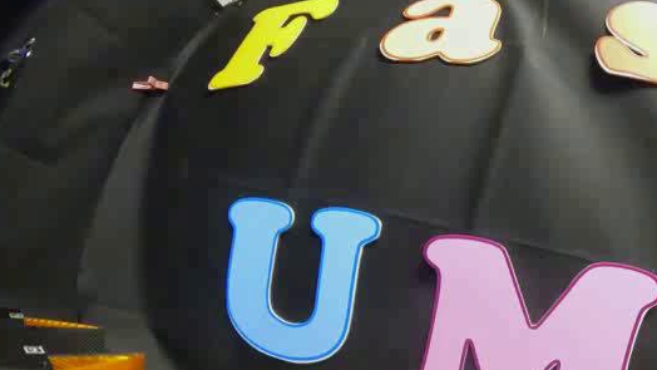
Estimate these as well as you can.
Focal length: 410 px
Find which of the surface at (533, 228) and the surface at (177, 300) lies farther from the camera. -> That would be the surface at (177, 300).
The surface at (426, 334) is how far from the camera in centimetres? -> The surface at (426, 334) sits about 56.8 cm away.
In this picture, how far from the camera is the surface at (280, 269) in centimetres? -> Close to 71.4 cm.
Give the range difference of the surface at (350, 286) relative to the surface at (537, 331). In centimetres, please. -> It's 18.8 cm farther away.
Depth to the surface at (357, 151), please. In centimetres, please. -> The surface at (357, 151) sits about 70.7 cm away.
